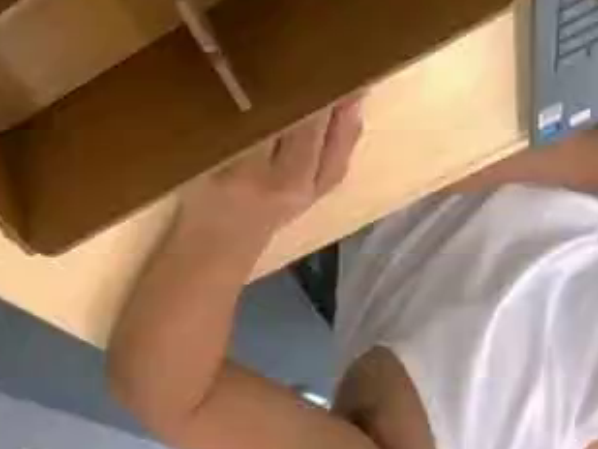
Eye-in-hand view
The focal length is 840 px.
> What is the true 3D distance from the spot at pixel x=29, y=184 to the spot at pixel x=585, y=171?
roughly 68.5 centimeters
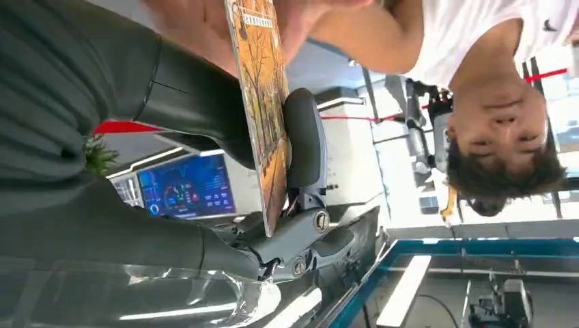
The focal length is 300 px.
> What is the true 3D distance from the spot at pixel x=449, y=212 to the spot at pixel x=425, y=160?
roughly 38.3 centimeters
